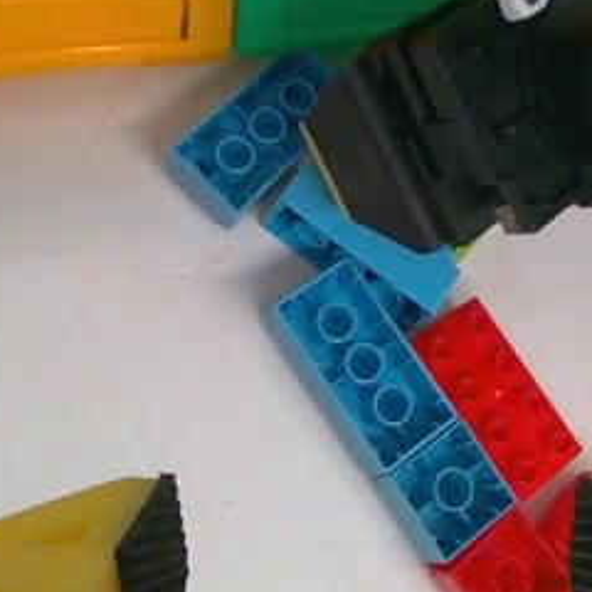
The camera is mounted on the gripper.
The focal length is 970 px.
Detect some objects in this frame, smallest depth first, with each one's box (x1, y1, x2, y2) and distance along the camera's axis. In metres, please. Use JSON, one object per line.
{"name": "blue toy brick", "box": [377, 422, 516, 565], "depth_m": 0.312}
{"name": "blue toy brick", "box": [274, 261, 456, 476], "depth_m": 0.321}
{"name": "red toy brick", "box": [414, 298, 580, 501], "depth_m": 0.326}

